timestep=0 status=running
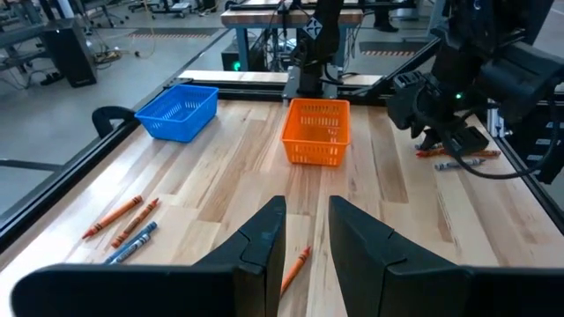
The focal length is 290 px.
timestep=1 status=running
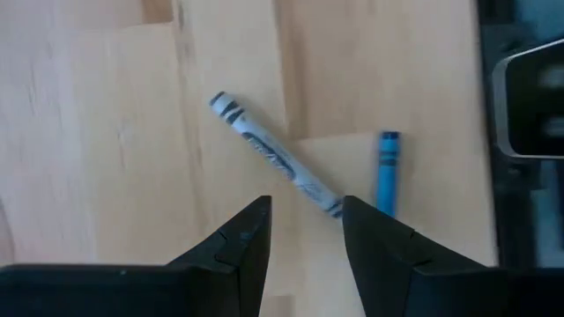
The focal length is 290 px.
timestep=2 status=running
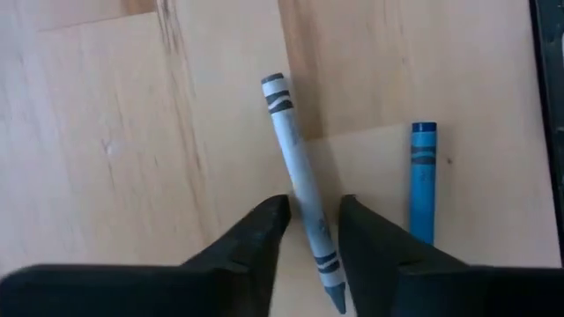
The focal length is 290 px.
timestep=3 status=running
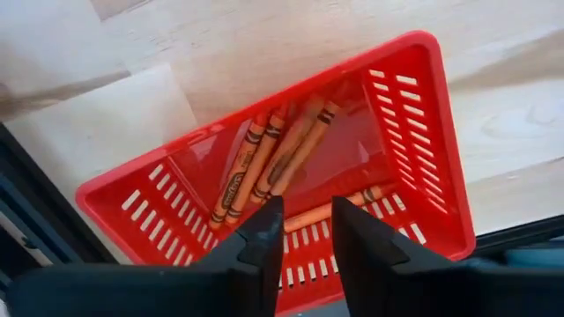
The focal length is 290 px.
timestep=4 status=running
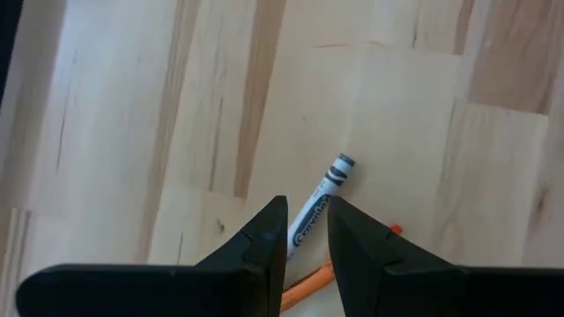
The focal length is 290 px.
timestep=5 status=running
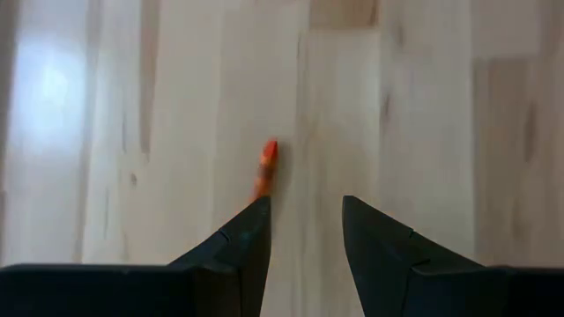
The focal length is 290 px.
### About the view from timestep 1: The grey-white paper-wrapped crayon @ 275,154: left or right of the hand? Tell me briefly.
Should be left.

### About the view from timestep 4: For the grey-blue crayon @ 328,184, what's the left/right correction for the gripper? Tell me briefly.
0.010 meters to the right, more or less.

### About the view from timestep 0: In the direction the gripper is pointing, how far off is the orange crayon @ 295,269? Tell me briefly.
Estimated 0.176 meters.

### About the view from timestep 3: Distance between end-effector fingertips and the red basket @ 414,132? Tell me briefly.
About 0.065 meters.

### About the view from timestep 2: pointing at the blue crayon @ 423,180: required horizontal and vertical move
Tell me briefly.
I'd say 0.031 meters to the right and 0.022 meters up.

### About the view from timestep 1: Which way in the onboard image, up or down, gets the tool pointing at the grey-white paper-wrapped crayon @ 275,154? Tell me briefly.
That's a move up.

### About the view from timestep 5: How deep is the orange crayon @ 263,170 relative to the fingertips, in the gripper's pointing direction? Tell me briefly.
The orange crayon @ 263,170 is 0.046 meters ahead.

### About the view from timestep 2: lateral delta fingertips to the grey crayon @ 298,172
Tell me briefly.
For the grey crayon @ 298,172: 0.006 meters to the left.

